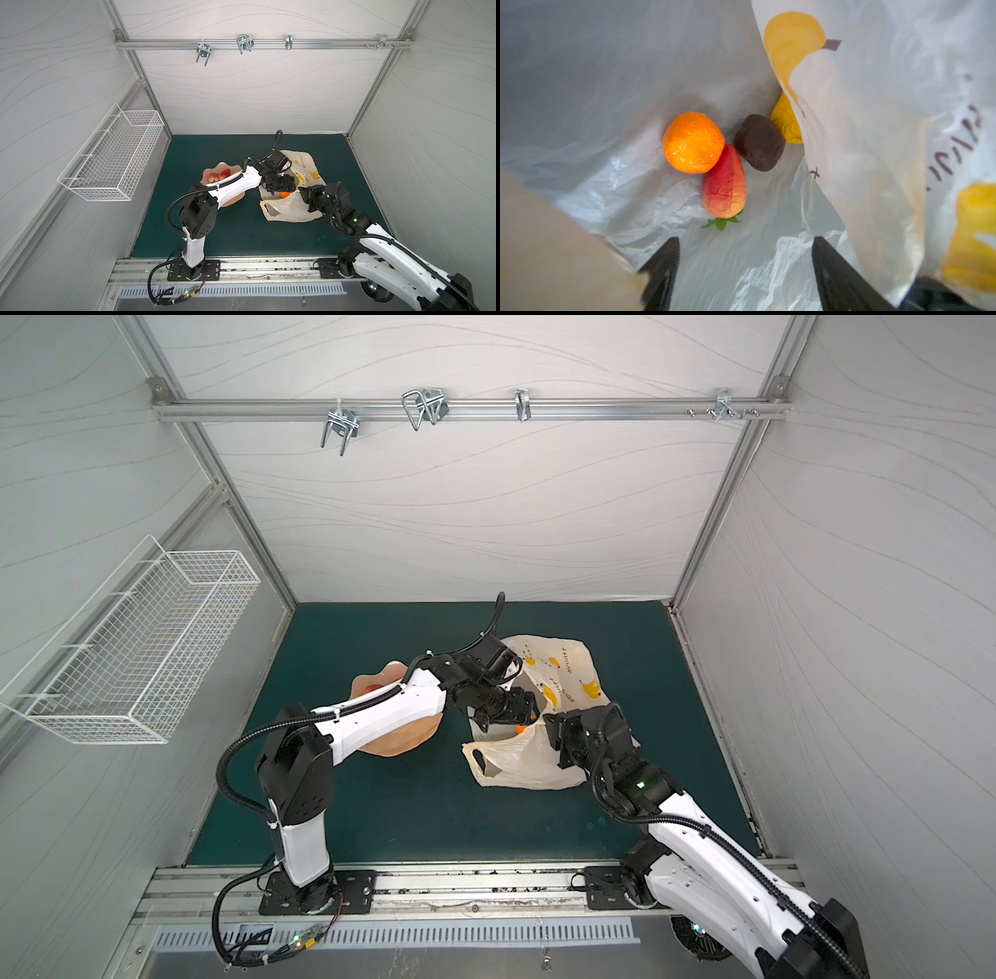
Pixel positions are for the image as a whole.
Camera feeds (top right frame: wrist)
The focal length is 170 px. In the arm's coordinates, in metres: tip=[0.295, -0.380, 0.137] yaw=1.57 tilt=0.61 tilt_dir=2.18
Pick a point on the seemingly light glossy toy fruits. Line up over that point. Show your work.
Seemingly light glossy toy fruits: pixel (725, 183)
Where the gripper would land: (691, 187)
Gap right in the image ≈ 0.027 m
Gap up in the image ≈ 0.011 m
Image right, in the arm's axes = (cos(yaw), sin(yaw)) = (cos(1.57), sin(1.57)) = (0.001, 1.000)
Image up, in the arm's axes = (-sin(yaw), cos(yaw)) = (-1.000, 0.001)
Move = gap right * image right + gap up * image up = 0.027 * (0.001, 1.000) + 0.011 * (-1.000, 0.001) = (-0.011, 0.027) m
Goal = tip + move = (0.295, -0.380) + (-0.011, 0.027) = (0.284, -0.353) m
Distance to move = sqrt((-0.011)^2 + 0.027^2) = 0.029 m
Lined up to begin with (within 0.02 m)? 0.029 >= 0.02, so no
